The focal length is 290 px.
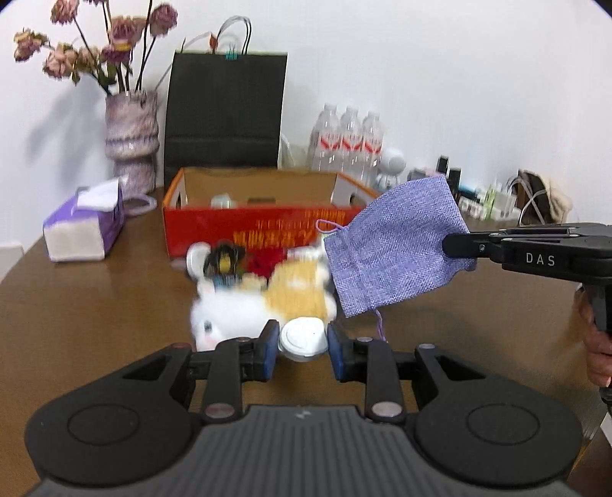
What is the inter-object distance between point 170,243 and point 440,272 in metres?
0.31

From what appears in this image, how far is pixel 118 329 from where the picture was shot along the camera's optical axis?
0.747 ft

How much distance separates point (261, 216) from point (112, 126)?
1.418 feet

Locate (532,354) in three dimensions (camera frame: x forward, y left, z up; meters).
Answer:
(0.244, -0.271, -0.116)

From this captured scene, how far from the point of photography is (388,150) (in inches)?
29.16

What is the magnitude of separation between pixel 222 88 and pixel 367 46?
42.3cm

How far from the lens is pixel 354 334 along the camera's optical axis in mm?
268

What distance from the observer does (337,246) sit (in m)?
0.26

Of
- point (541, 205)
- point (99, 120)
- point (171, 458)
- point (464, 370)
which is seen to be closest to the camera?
point (171, 458)

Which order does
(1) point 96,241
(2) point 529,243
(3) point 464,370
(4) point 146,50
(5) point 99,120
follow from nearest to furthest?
(3) point 464,370 < (2) point 529,243 < (1) point 96,241 < (4) point 146,50 < (5) point 99,120

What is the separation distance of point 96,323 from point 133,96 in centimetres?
47.4

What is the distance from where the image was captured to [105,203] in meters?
0.32

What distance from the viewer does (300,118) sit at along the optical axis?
68.5cm

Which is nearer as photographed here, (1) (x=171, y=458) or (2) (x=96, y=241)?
(1) (x=171, y=458)

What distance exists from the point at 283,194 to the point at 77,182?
22.86 inches

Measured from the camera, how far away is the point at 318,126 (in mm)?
682

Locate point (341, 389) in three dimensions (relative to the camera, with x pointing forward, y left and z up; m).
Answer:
(0.209, -0.029, -0.105)

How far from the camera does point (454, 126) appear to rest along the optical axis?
79.6cm

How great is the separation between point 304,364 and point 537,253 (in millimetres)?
194

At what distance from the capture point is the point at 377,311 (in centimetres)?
30.1

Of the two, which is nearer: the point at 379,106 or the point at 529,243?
the point at 529,243

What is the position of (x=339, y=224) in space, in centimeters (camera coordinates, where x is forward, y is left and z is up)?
(38.9, -4.8, 4.5)

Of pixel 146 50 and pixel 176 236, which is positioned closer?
pixel 176 236
